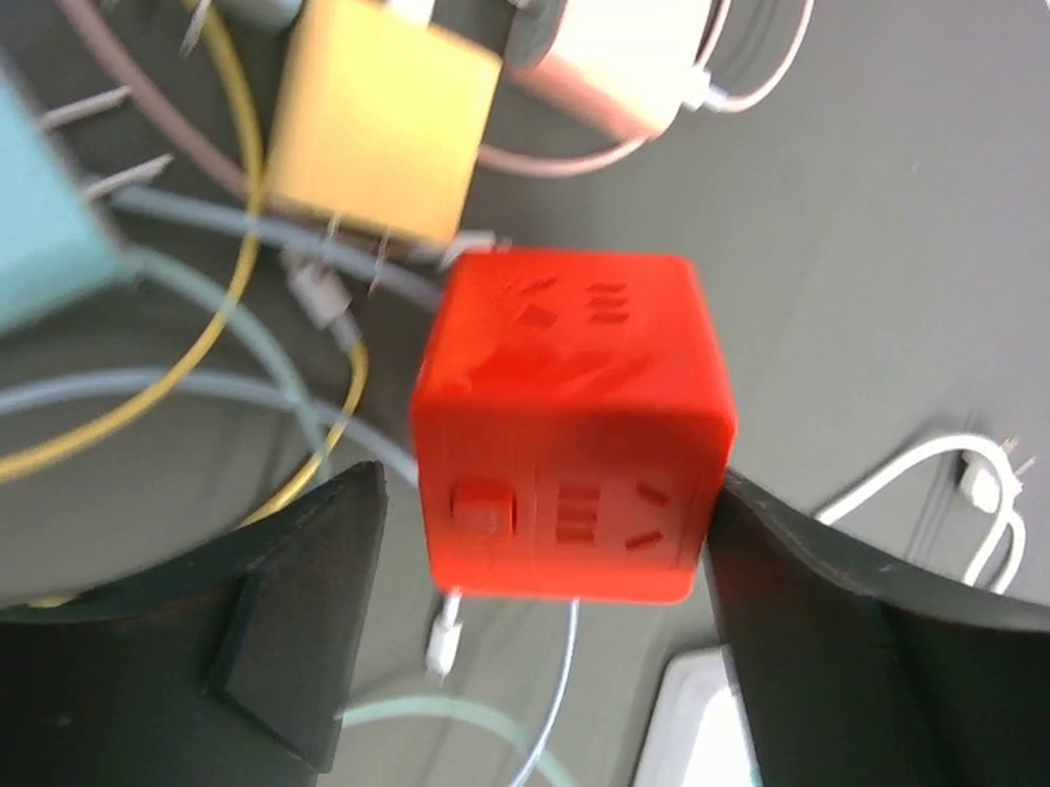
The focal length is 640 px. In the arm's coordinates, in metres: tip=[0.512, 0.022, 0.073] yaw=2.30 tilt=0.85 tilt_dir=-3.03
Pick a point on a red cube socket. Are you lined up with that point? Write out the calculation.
Red cube socket: at (566, 433)
Spot straight below the gripper: (537, 476)
Error right in the picture: about -0.015 m (measured parallel to the ground, though from here the point appears right of the landing spot)
Error up in the picture: about 0.020 m
Picture right, in the arm's axes = (cos(yaw), sin(yaw)) = (cos(2.30), sin(2.30)) = (-0.666, 0.746)
Picture up, in the arm's axes = (-sin(yaw), cos(yaw)) = (-0.746, -0.666)
Move = error right * picture right + error up * picture up = -0.015 * (-0.666, 0.746) + 0.020 * (-0.746, -0.666) = (-0.005, -0.025) m
New position = tip + move = (0.512, 0.022) + (-0.005, -0.025) = (0.507, -0.003) m
Length of the move = sqrt((-0.005)^2 + (-0.025)^2) = 0.025 m
Lined up (within 0.02 m)? 0.025 >= 0.02, so no
